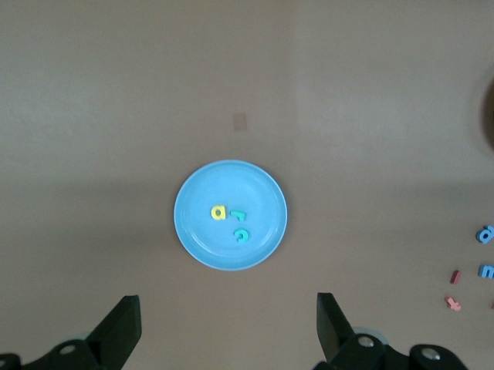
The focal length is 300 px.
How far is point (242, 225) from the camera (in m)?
0.549
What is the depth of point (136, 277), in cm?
55.9
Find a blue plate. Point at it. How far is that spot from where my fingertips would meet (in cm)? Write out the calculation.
Where the fingertips would meet: at (230, 301), depth ≈ 16.4 cm
Blue plate: at (230, 215), depth ≈ 54.5 cm
Forward = object depth - fingertip depth = 54.5 - 16.4 = 38.1 cm
Right of the fingertips ≈ -2.4 cm
Down from the fingertips ≈ -1.3 cm
Distance = √(forward² + right² + down²) = √(38.1² + (-2.4)² + (-1.3)²) = 38.2 cm
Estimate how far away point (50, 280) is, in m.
0.552
